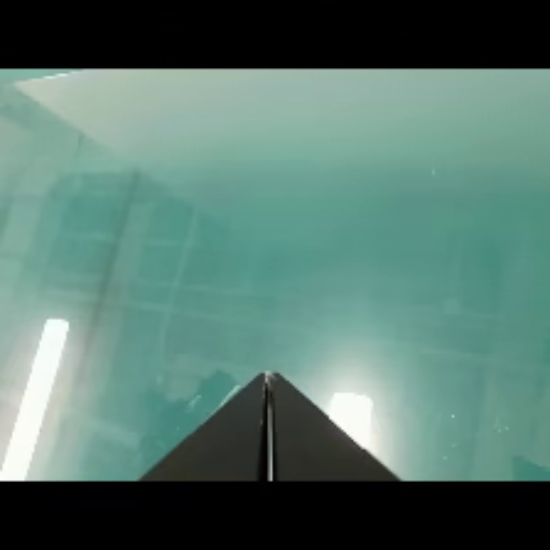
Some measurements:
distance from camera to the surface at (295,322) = 474 millimeters
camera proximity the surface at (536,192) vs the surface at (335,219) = the surface at (536,192)
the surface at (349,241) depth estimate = 466 millimeters
